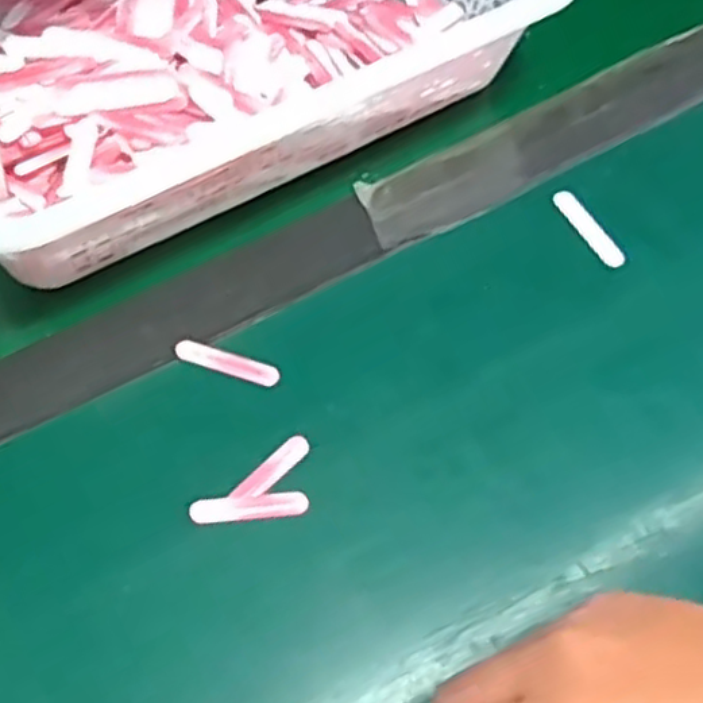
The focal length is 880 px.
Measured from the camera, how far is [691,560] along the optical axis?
39.5 cm

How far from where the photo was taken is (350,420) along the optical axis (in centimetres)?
40.7

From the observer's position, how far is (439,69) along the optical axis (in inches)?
18.83

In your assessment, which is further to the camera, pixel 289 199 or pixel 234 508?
pixel 289 199

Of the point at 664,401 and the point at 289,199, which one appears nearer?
the point at 664,401

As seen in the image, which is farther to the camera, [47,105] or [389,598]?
[47,105]

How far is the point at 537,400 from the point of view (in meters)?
0.429

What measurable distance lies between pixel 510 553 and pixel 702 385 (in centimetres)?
13.2

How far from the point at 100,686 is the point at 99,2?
340mm

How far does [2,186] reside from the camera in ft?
1.332

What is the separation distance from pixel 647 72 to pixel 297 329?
0.885 ft

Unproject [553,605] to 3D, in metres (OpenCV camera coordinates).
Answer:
(0.083, 0.107, 0.376)

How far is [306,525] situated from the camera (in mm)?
383

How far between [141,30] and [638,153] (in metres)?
0.273

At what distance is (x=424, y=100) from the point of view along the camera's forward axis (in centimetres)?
49.3

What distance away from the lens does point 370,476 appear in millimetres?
397

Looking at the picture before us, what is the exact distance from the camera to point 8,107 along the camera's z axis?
0.423 m

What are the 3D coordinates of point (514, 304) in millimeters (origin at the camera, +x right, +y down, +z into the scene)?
(79, -23, 451)

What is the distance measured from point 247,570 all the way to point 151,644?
0.167 ft

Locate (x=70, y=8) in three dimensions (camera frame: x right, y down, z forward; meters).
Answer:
(-0.148, -0.179, 0.454)

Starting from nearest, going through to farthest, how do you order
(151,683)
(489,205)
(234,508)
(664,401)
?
(151,683)
(234,508)
(664,401)
(489,205)

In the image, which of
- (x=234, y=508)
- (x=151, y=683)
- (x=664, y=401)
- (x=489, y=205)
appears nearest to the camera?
(x=151, y=683)
